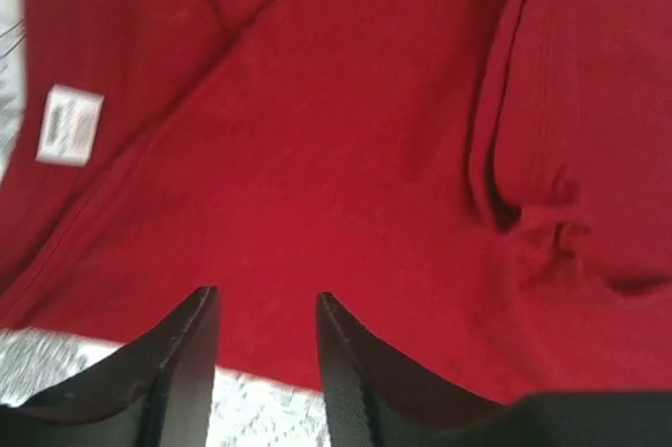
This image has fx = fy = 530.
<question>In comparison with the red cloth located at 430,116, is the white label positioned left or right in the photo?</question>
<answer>left</answer>
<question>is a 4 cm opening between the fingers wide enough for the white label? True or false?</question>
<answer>True.</answer>
